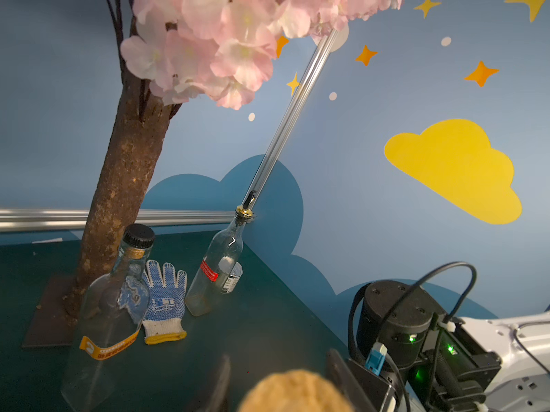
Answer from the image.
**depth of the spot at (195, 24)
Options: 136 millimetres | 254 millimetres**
136 millimetres

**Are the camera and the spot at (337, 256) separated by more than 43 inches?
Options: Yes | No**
No

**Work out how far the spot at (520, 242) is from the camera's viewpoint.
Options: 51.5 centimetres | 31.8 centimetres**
51.5 centimetres

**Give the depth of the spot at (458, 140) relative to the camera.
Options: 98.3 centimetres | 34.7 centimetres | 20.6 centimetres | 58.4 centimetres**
58.4 centimetres

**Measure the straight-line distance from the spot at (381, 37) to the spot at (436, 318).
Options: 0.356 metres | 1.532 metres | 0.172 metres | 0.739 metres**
0.739 metres

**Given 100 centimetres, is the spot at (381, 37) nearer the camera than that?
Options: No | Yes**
Yes

